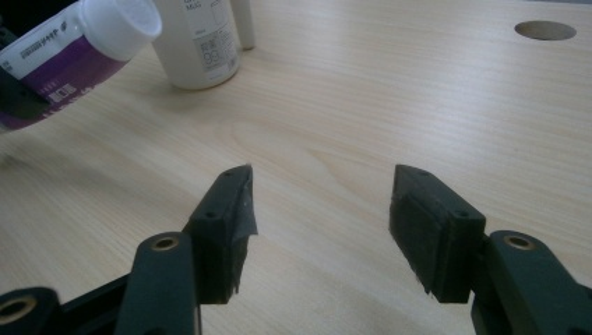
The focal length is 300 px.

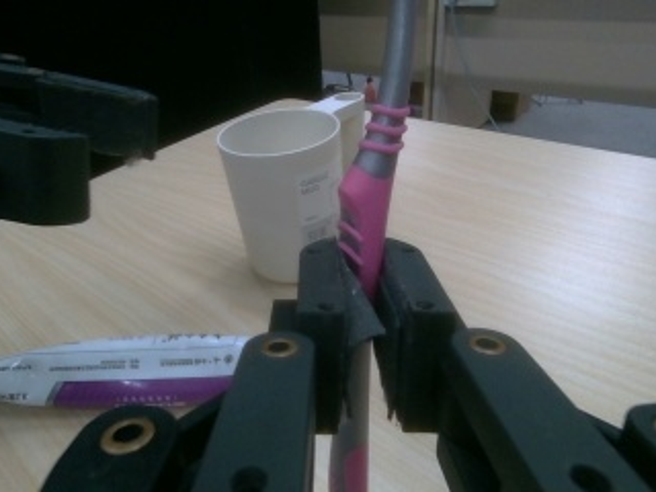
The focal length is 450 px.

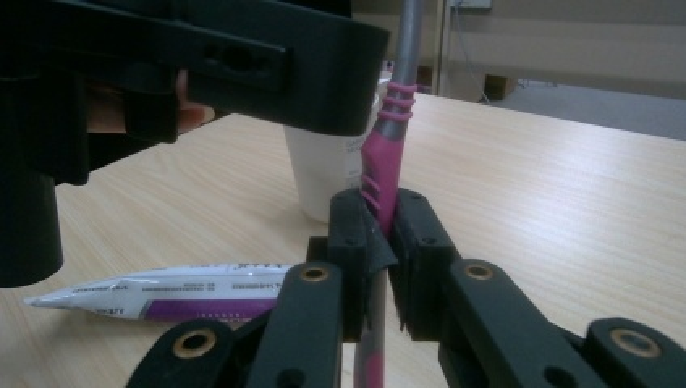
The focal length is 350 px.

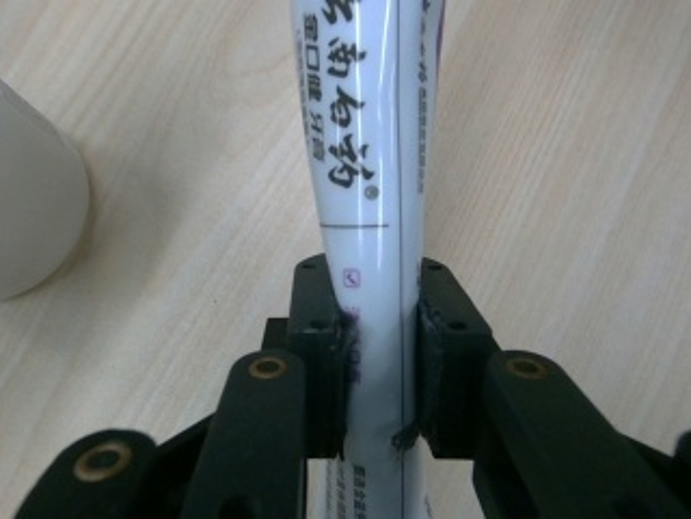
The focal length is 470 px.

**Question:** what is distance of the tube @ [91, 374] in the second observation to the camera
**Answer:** 8.3 in

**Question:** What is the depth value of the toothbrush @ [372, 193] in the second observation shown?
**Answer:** 3.0 in

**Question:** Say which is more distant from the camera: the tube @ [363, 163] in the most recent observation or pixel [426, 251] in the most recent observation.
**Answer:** pixel [426, 251] in the most recent observation

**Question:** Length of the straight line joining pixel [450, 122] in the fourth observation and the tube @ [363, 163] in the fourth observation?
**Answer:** 4.7 in

